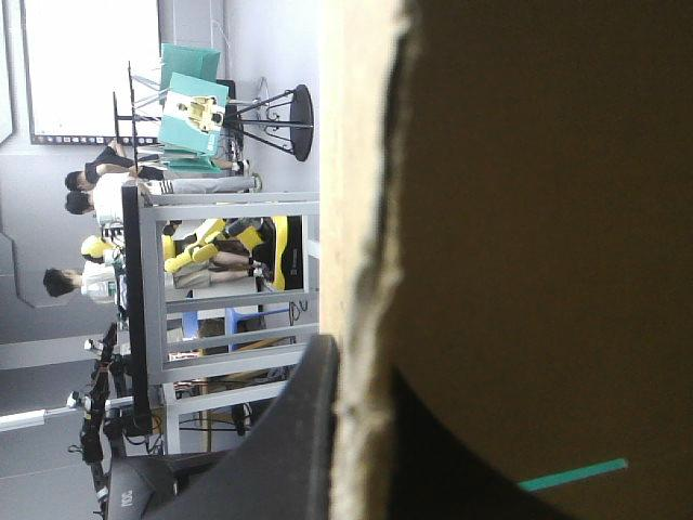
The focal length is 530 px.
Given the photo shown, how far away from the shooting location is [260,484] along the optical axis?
0.213 ft

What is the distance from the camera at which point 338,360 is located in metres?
0.104

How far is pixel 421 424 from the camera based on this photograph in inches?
3.17

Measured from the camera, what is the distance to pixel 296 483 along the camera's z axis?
2.55 inches

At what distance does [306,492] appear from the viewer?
63mm

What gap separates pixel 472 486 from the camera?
0.064 meters

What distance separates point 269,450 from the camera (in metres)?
0.074
